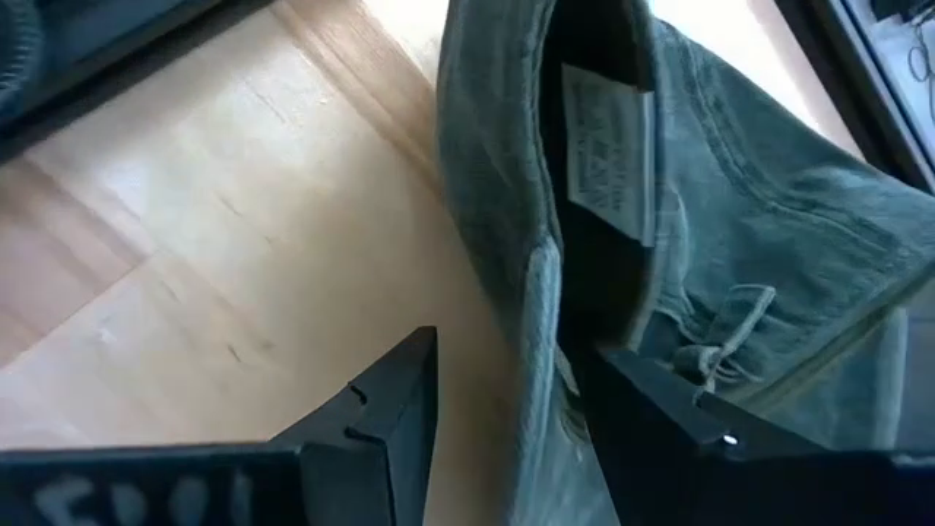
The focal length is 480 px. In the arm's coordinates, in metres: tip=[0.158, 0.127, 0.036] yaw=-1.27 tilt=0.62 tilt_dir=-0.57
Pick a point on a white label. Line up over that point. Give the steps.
White label: at (608, 110)
Where the gripper would land: (438, 333)
Offset right in the image ≈ 0.004 m
Offset up in the image ≈ 0.048 m
Image right, in the arm's axes = (cos(yaw), sin(yaw)) = (cos(-1.27), sin(-1.27)) = (0.296, -0.955)
Image up, in the arm's axes = (-sin(yaw), cos(yaw)) = (0.955, 0.296)
Move = offset right · image right + offset up · image up = 0.004 · (0.296, -0.955) + 0.048 · (0.955, 0.296) = (0.047, 0.010) m
New position = tip + move = (0.158, 0.127) + (0.047, 0.010) = (0.205, 0.137) m
Length of the move = √(0.047² + 0.010²) = 0.048 m
Already lined up (within 0.02 m)? 0.048 ≥ 0.02, so no
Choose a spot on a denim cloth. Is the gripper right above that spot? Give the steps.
Denim cloth: at (786, 243)
Where the gripper would land: (438, 333)
Offset right in the image ≈ 0.119 m
Offset up in the image ≈ 0.030 m
Image right, in the arm's axes = (cos(yaw), sin(yaw)) = (cos(-1.27), sin(-1.27)) = (0.296, -0.955)
Image up, in the arm's axes = (-sin(yaw), cos(yaw)) = (0.955, 0.296)
Move = offset right · image right + offset up · image up = 0.119 · (0.296, -0.955) + 0.030 · (0.955, 0.296) = (0.064, -0.105) m
New position = tip + move = (0.158, 0.127) + (0.064, -0.105) = (0.222, 0.022) m
Length of the move = √(0.064² + (-0.105)²) = 0.123 m
Lined up (within 0.02 m)? 0.123 ≥ 0.02, so no
